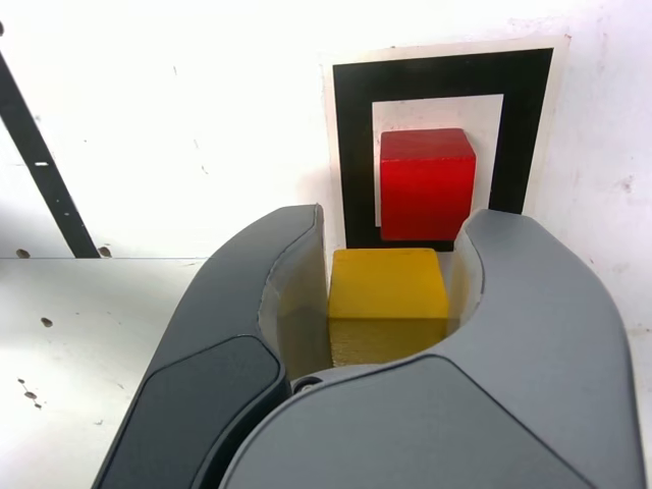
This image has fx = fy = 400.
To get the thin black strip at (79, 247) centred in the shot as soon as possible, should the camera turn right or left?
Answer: left
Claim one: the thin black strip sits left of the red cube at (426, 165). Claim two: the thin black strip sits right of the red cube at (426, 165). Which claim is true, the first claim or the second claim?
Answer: the first claim
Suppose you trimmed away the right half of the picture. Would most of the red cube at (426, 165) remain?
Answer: no
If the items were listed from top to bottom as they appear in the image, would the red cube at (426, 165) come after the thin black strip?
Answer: no
